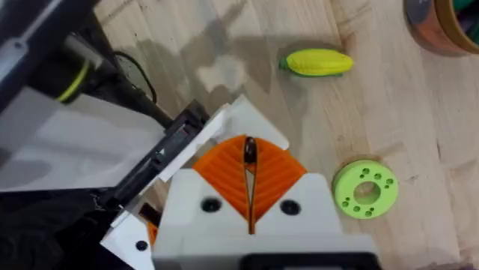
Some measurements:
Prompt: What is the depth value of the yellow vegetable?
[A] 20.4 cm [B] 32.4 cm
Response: [B]

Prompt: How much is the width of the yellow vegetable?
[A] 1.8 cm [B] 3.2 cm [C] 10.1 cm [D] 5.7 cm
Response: [B]

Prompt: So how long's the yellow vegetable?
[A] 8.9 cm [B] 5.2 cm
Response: [A]

